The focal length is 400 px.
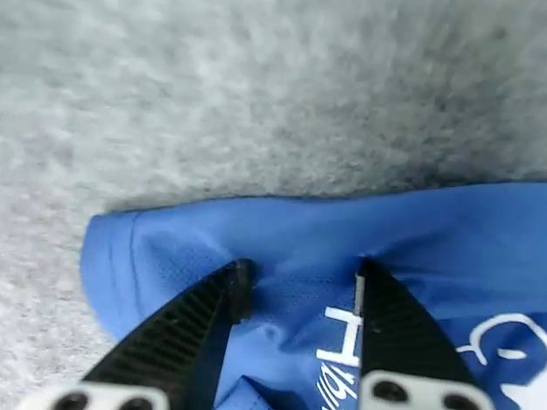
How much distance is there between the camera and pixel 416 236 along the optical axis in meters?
0.11

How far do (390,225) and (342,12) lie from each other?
0.179ft

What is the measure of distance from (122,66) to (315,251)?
0.07m

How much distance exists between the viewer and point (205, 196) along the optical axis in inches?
4.31

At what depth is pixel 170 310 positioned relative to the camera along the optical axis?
3.94 inches

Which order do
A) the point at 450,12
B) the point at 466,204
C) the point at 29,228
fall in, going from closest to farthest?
the point at 450,12 < the point at 466,204 < the point at 29,228

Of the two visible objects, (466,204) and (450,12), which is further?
(466,204)

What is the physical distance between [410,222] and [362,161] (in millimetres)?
21

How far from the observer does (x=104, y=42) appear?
0.272 ft

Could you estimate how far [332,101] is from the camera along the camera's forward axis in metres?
0.09

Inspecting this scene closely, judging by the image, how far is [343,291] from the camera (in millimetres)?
123

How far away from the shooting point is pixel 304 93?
88 mm

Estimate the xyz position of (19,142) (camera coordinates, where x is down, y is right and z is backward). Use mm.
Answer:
(-16, -66, -102)

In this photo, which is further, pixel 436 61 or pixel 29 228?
pixel 29 228

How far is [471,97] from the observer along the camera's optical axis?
86mm

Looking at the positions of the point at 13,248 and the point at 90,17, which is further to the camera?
the point at 13,248

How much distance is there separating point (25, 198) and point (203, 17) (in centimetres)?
7.7

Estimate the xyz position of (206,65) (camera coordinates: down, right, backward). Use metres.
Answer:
(-0.030, -0.014, -0.085)

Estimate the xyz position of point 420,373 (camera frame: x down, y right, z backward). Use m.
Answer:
(0.033, 0.029, -0.079)

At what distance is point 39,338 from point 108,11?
0.497 feet

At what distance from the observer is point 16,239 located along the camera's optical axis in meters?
0.13

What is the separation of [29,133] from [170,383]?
71 mm

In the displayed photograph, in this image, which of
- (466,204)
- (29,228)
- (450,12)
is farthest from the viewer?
(29,228)
